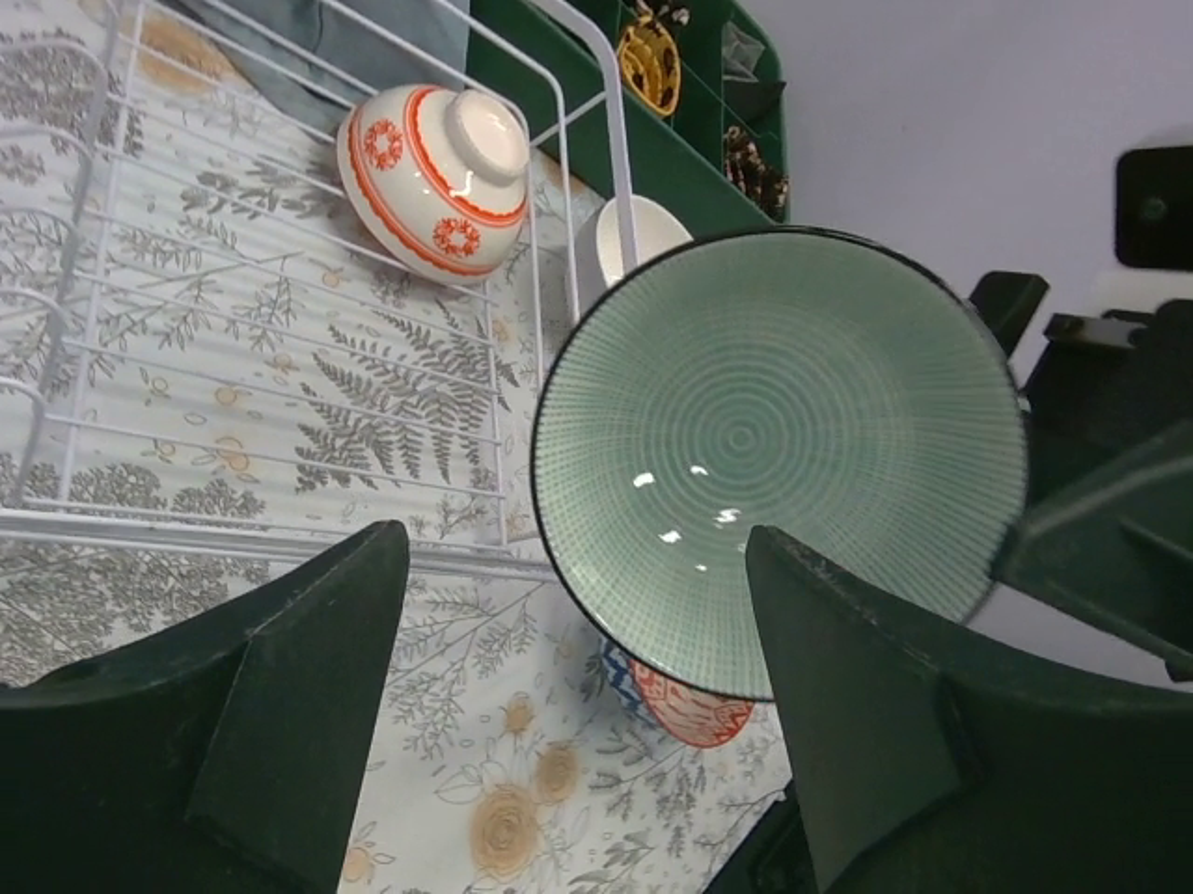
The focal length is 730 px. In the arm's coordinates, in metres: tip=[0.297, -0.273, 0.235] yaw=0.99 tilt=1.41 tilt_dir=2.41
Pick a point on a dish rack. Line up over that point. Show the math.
Dish rack: at (64, 293)
Where the gripper would land: (212, 674)
Gap right in the picture ≈ -0.091 m
Gap up in the picture ≈ 0.135 m
Picture right, in the arm's axes = (cos(yaw), sin(yaw)) = (cos(0.99), sin(0.99)) = (0.549, 0.836)
Picture up, in the arm's axes = (-sin(yaw), cos(yaw)) = (-0.836, 0.549)
Move = gap right * picture right + gap up * picture up = -0.091 * (0.549, 0.836) + 0.135 * (-0.836, 0.549) = (-0.163, -0.002) m
New position = tip + move = (0.297, -0.273) + (-0.163, -0.002) = (0.134, -0.275) m
Length of the move = sqrt((-0.163)^2 + (-0.002)^2) = 0.163 m
Lined up already (within 0.02 m)? 0.163 >= 0.02, so no
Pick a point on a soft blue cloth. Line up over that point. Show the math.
Soft blue cloth: at (345, 45)
Where the gripper would land: (212, 674)
Gap right in the picture ≈ -0.022 m, ignoring height (the point only appears right of the landing spot because of the viewpoint)
Gap up in the picture ≈ 0.314 m
Picture right, in the arm's axes = (cos(yaw), sin(yaw)) = (cos(0.99), sin(0.99)) = (0.549, 0.836)
Picture up, in the arm's axes = (-sin(yaw), cos(yaw)) = (-0.836, 0.549)
Move = gap right * picture right + gap up * picture up = -0.022 * (0.549, 0.836) + 0.314 * (-0.836, 0.549) = (-0.275, 0.154) m
New position = tip + move = (0.297, -0.273) + (-0.275, 0.154) = (0.022, -0.119) m
Length of the move = sqrt((-0.275)^2 + 0.154^2) = 0.315 m
Lined up already (within 0.02 m)? 0.315 >= 0.02, so no
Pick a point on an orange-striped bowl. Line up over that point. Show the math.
Orange-striped bowl: at (433, 159)
Where the gripper would land: (212, 674)
Gap right in the picture ≈ 0.023 m
Gap up in the picture ≈ 0.240 m
Picture right, in the arm's axes = (cos(yaw), sin(yaw)) = (cos(0.99), sin(0.99)) = (0.549, 0.836)
Picture up, in the arm's axes = (-sin(yaw), cos(yaw)) = (-0.836, 0.549)
Move = gap right * picture right + gap up * picture up = 0.023 * (0.549, 0.836) + 0.240 * (-0.836, 0.549) = (-0.188, 0.151) m
New position = tip + move = (0.297, -0.273) + (-0.188, 0.151) = (0.109, -0.122) m
Length of the move = sqrt((-0.188)^2 + 0.151^2) = 0.241 m
Lined up already (within 0.02 m)? 0.241 >= 0.02, so no
